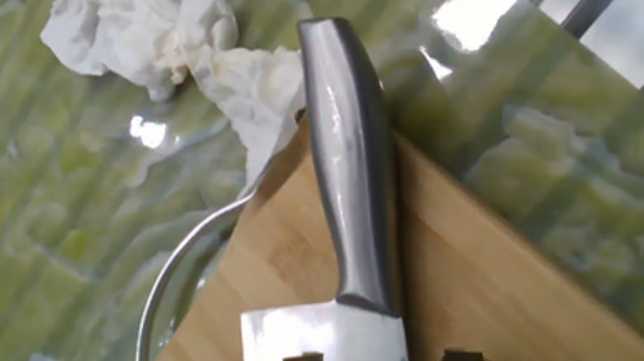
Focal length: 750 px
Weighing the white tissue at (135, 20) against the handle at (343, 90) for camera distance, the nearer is the handle.
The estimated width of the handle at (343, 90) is 3.0 centimeters.
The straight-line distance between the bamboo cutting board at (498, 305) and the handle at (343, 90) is 9.9 centimeters.
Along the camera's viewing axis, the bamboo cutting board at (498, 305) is 26.7 centimeters out.
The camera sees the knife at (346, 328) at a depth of 28.2 centimeters.
